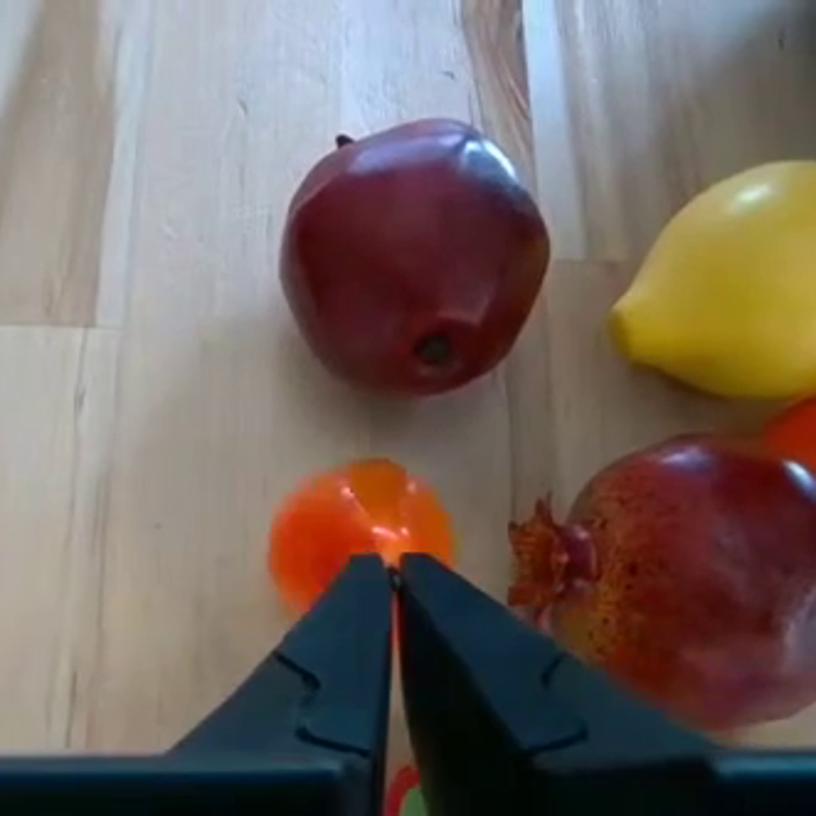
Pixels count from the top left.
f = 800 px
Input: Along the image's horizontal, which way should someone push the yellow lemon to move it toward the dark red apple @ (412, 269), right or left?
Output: Left.
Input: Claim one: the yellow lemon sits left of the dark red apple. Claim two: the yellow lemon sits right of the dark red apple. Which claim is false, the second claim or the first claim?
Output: The first claim.
